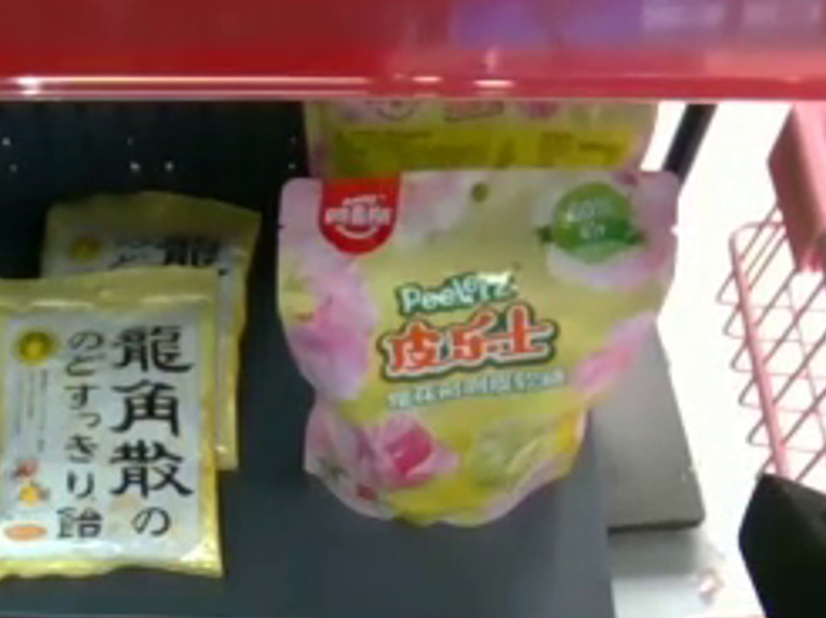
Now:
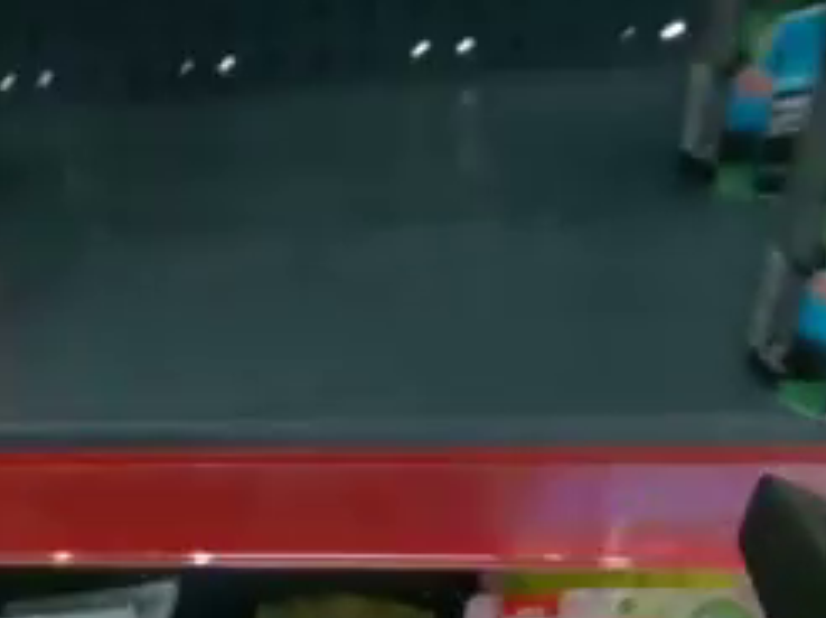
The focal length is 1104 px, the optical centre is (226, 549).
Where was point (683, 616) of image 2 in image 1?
[547, 206]
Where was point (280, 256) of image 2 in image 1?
out of view
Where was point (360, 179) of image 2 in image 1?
out of view
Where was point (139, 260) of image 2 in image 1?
out of view
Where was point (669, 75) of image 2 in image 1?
out of view
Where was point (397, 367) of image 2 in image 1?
out of view
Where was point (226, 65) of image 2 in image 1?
out of view
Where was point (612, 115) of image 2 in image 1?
out of view
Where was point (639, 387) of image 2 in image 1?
out of view
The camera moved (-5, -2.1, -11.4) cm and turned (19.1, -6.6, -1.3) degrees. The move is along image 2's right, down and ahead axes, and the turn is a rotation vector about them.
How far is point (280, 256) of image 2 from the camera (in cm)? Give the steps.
In image 1: out of view, so can't triangulate
Depth by eye ≈ 44.2 cm
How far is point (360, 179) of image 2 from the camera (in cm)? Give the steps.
In image 1: out of view, so can't triangulate
Depth by eye ≈ 48.6 cm
